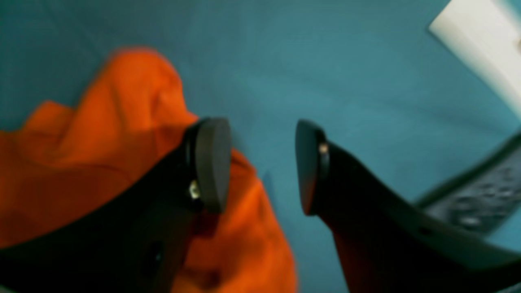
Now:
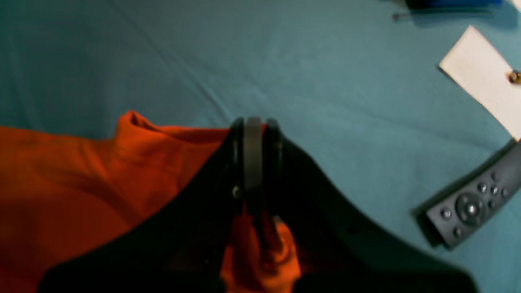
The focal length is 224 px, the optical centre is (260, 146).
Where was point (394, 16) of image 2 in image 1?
out of view
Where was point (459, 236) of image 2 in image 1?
hidden
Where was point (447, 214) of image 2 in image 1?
hidden
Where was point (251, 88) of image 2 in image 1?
[171, 57]
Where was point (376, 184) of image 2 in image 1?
hidden
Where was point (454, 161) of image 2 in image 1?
[451, 151]
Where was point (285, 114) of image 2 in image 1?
[218, 91]
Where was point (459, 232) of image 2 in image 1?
hidden
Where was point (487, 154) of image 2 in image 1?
[497, 140]
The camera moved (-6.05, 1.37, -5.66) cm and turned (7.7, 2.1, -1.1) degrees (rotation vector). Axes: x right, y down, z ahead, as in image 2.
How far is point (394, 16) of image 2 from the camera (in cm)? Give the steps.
Same point in image 1: out of view, so can't triangulate
Estimated depth: about 25.0 cm
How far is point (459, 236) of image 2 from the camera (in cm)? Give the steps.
Same point in image 1: hidden, so can't triangulate
Estimated depth: about 19.5 cm
